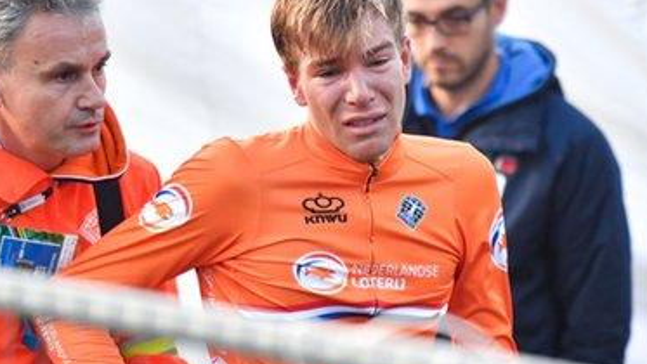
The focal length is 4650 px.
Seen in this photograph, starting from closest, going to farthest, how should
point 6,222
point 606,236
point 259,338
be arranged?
point 259,338, point 6,222, point 606,236

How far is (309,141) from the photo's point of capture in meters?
7.31

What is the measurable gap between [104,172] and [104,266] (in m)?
0.38

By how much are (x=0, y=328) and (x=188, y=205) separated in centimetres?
34

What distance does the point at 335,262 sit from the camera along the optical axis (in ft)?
23.2

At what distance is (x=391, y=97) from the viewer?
718cm

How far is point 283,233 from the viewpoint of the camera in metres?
7.10

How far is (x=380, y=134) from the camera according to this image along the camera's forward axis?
7169mm

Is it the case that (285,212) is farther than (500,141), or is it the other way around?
(500,141)

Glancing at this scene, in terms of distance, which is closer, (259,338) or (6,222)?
(259,338)

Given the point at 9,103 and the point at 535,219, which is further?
the point at 535,219

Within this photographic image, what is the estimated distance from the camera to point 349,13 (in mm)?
7128

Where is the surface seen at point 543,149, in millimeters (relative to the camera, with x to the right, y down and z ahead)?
(457, -67, 9652)

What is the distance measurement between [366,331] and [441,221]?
0.67 metres

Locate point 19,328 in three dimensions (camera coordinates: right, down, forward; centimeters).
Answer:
(-46, 22, 697)

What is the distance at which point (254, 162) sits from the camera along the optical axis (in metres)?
7.17

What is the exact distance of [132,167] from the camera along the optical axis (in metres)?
7.59

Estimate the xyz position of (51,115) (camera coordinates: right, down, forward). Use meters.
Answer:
(-0.42, -0.10, 7.21)

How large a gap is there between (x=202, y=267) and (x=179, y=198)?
0.19m

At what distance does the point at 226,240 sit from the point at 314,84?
30cm

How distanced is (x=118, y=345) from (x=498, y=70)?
2907 millimetres

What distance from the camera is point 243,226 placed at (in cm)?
711

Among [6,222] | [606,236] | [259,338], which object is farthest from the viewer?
[606,236]
